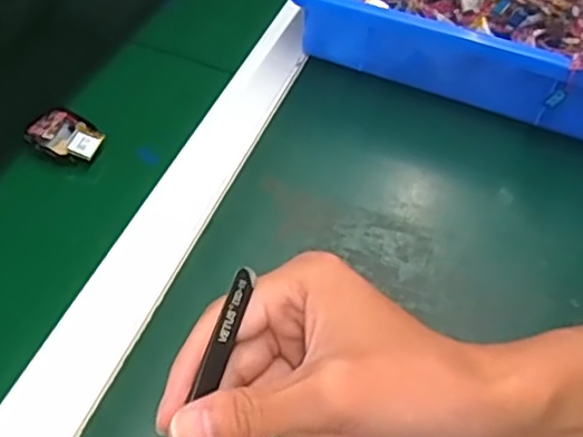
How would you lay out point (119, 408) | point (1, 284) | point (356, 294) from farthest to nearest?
point (1, 284) → point (119, 408) → point (356, 294)

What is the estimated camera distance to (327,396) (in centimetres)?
26.5

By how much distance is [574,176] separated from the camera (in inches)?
18.75

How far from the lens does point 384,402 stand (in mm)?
268

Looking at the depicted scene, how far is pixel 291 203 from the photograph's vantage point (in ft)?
1.400

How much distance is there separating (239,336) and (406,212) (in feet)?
0.558

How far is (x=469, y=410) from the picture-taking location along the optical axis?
0.907ft

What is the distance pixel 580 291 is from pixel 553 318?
27mm

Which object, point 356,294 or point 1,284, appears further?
point 1,284

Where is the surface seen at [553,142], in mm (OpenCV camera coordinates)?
(178, -55, 487)

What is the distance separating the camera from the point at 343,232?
41.4 cm

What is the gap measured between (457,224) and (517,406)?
0.162 m

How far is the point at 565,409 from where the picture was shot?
0.968 ft

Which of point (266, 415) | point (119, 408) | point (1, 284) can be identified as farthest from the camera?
point (1, 284)

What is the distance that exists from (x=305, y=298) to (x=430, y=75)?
0.250m

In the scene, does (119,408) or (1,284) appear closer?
(119,408)

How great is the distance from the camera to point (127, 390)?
0.335 meters

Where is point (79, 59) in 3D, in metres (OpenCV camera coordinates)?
(-0.735, -0.549, 2.242)

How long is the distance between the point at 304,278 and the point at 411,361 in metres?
0.053

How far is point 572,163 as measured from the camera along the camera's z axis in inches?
19.01

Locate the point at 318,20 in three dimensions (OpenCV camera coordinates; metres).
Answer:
(0.018, -0.142, 0.476)

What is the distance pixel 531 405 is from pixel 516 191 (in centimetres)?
20.6
